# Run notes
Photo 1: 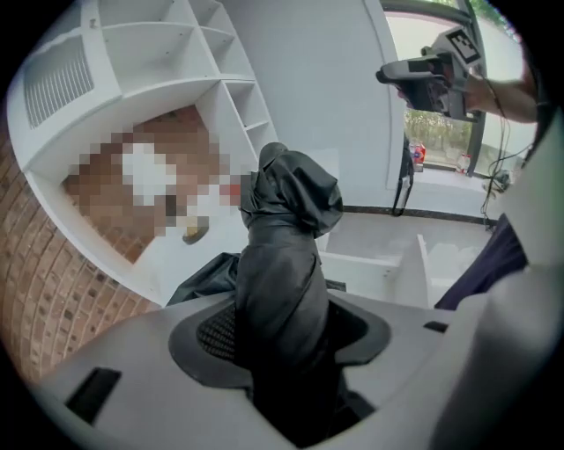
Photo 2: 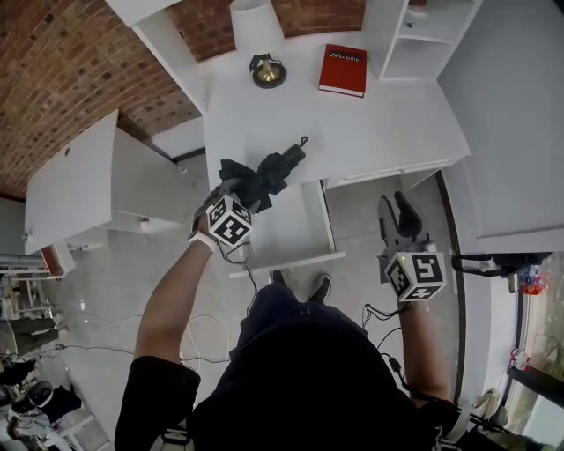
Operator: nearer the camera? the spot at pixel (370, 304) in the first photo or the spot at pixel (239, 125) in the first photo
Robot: The spot at pixel (370, 304) in the first photo
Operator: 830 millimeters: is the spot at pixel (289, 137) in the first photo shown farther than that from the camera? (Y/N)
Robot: Y
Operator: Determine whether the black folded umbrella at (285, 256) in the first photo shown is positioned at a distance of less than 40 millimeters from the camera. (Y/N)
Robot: N
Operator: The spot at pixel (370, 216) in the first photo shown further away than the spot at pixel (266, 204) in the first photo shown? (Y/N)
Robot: Y
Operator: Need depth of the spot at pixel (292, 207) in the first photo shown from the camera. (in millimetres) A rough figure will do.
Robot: 87 millimeters
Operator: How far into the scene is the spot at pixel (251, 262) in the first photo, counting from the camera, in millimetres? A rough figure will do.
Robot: 83 millimeters
